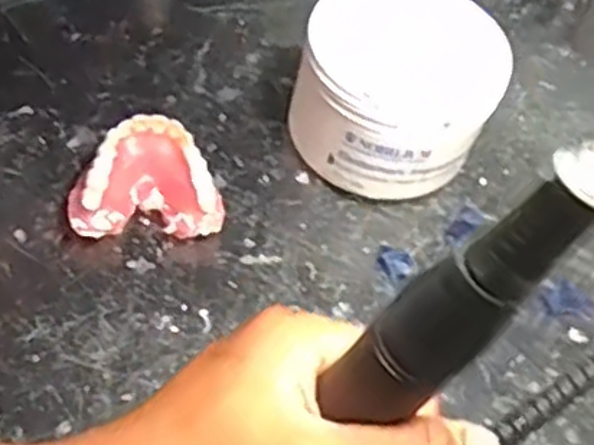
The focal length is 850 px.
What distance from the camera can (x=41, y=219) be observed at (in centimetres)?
37.4

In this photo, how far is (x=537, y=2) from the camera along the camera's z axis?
0.54m

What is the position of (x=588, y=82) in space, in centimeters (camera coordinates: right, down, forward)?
(16.0, -7.6, 49.9)

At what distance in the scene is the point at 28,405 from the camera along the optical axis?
322mm

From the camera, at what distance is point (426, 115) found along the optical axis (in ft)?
1.28

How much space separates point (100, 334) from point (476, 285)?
0.19 m

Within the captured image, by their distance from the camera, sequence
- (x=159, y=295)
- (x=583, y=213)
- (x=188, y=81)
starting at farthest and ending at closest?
(x=188, y=81) → (x=159, y=295) → (x=583, y=213)

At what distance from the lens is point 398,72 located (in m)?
0.39

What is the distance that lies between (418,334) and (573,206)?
0.05 meters

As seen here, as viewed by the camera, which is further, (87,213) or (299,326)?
(87,213)

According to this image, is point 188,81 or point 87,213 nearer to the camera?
point 87,213

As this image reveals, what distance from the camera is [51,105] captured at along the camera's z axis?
0.42 m

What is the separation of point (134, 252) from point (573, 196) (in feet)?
0.74

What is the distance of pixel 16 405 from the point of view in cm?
32.1

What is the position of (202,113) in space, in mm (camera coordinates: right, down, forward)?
(-49, -56, 438)

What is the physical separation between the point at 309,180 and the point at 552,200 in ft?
0.76

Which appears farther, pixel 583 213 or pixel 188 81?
pixel 188 81

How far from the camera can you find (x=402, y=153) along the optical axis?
15.31 inches

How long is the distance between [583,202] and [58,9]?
0.35m

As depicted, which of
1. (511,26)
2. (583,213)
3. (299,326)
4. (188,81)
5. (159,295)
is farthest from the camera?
(511,26)

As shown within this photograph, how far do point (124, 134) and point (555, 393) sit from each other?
21.4 cm

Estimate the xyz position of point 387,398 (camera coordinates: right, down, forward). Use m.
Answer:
(0.025, 0.049, 0.238)

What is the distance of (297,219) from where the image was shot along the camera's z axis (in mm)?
401
